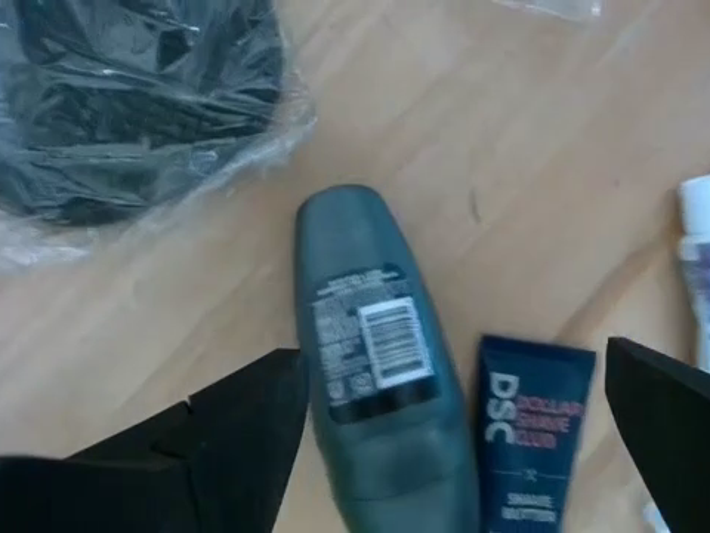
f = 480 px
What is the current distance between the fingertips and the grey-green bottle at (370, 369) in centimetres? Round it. It measures 3 centimetres.
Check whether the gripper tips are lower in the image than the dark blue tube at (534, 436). No.
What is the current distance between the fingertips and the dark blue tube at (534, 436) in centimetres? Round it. It measures 8 centimetres.
